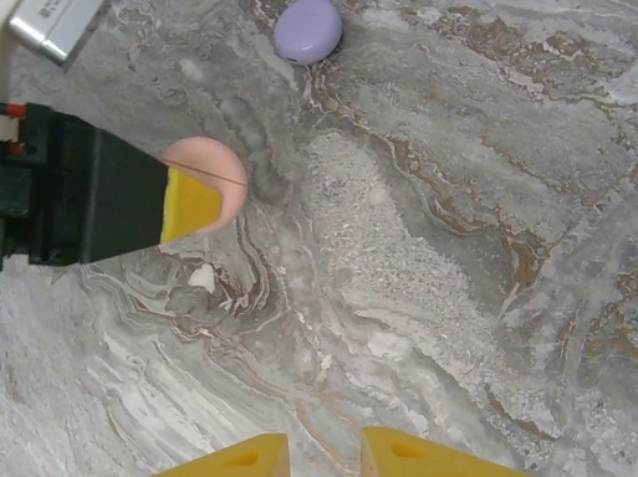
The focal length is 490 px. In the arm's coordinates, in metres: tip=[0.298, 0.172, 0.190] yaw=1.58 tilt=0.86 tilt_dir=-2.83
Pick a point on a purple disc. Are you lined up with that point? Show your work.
Purple disc: pixel (307, 30)
Going straight down, the gripper lands at: (435, 451)
Error right in the image ≈ -0.056 m
Error up in the image ≈ 0.275 m
Image right, in the arm's axes = (cos(yaw), sin(yaw)) = (cos(1.58), sin(1.58)) = (-0.009, 1.000)
Image up, in the arm's axes = (-sin(yaw), cos(yaw)) = (-1.000, -0.009)
Move = error right × image right + error up × image up = -0.056 × (-0.009, 1.000) + 0.275 × (-1.000, -0.009) = (-0.274, -0.058) m
Goal = tip + move = (0.298, 0.172) + (-0.274, -0.058) = (0.024, 0.114) m
Distance to move = √((-0.274)² + (-0.058)²) = 0.280 m
Lined up (within 0.02 m)? 0.280 ≥ 0.02, so no
